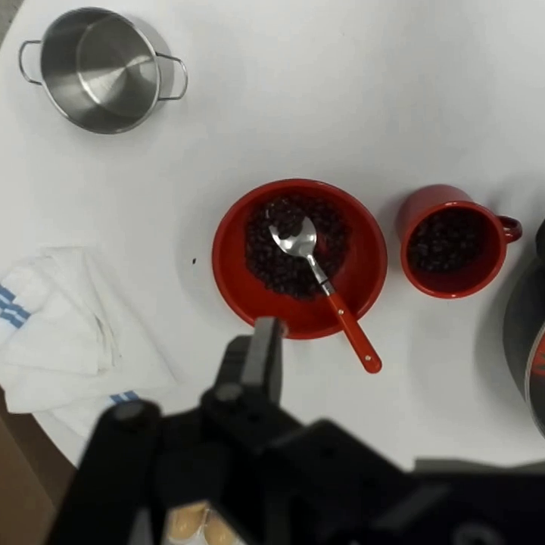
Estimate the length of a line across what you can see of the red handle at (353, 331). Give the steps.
True size ≈ 8.5 cm
Edge pixels: (332, 294), (377, 373)
Apparent size = √((377 - 332)² + (373 - 294)²) = 91 px
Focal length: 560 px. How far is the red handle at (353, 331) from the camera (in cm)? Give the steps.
Depth = focal length × true size / apparent size = 560 × 8.5 / 91 = 52.3 cm
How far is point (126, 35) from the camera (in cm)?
45.6
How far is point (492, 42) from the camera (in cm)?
48.6
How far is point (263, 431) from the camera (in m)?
0.103
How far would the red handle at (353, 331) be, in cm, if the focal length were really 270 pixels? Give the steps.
Depth = focal length × true size / apparent size = 270 × 8.5 / 91 = 25.2 cm
